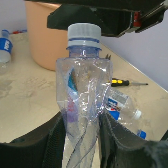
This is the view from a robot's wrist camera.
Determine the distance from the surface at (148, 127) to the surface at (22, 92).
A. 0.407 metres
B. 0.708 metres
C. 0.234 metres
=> A
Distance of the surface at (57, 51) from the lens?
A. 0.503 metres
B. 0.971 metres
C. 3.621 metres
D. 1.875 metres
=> A
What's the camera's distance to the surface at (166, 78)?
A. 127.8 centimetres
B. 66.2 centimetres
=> B
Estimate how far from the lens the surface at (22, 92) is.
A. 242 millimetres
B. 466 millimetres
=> B
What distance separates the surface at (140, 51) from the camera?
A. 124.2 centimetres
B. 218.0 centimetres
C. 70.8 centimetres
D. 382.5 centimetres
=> C
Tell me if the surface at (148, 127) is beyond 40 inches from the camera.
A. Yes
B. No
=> B
